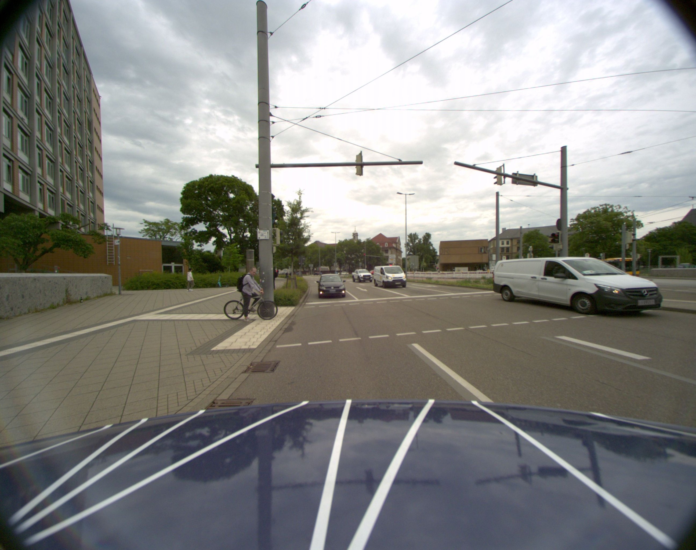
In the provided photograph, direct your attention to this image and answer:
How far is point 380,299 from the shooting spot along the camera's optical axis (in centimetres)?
1430

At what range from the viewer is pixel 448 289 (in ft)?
61.4

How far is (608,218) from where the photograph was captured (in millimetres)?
70010

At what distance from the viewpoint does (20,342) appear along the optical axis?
5.63 m

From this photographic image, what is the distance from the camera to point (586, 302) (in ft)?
24.9

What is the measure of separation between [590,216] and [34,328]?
110 m

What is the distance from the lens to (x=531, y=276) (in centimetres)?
984

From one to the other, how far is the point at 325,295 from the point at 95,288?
40.6ft

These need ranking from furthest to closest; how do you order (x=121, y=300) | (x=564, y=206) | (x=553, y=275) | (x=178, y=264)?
(x=178, y=264), (x=121, y=300), (x=564, y=206), (x=553, y=275)

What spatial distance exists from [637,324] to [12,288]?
18.7 meters

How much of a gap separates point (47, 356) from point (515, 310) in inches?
519

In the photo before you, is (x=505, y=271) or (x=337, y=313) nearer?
(x=337, y=313)

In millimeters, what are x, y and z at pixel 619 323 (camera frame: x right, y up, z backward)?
(7668, -1292, -6933)

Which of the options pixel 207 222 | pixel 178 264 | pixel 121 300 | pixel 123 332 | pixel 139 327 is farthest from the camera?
pixel 207 222

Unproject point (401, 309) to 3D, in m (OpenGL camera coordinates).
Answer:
(2.24, -1.34, -10.44)

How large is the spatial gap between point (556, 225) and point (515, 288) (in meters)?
4.64

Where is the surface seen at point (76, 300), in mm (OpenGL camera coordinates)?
(-12690, -1044, -11381)

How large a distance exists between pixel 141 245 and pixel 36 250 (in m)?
7.02

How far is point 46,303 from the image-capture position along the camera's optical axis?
9.36 meters

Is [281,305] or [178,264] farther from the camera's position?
[178,264]

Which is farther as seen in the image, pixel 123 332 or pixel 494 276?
pixel 494 276

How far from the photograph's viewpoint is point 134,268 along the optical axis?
2556cm

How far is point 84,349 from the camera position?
521cm
